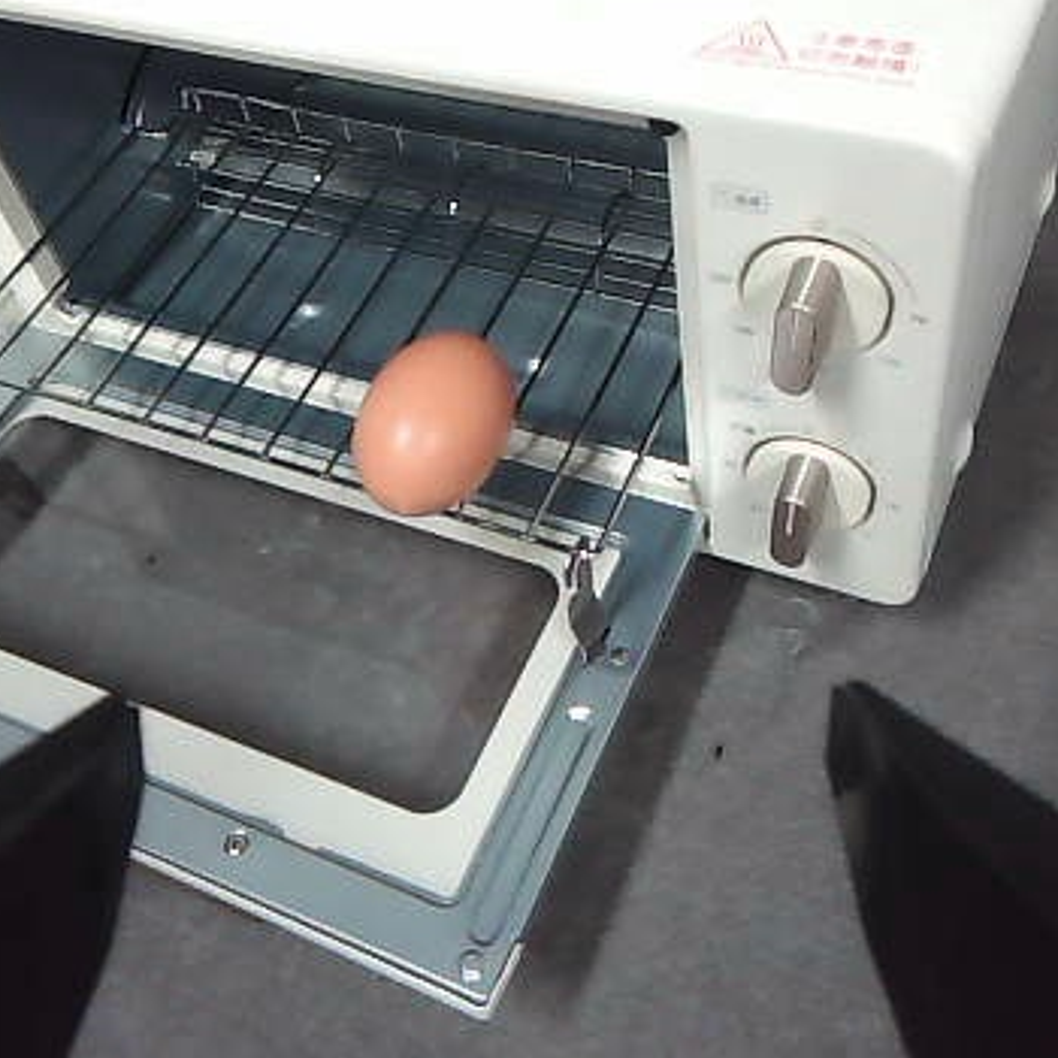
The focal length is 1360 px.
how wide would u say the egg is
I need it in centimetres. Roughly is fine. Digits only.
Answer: 4
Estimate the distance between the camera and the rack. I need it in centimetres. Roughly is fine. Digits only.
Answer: 58
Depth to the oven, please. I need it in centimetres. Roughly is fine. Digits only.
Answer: 35
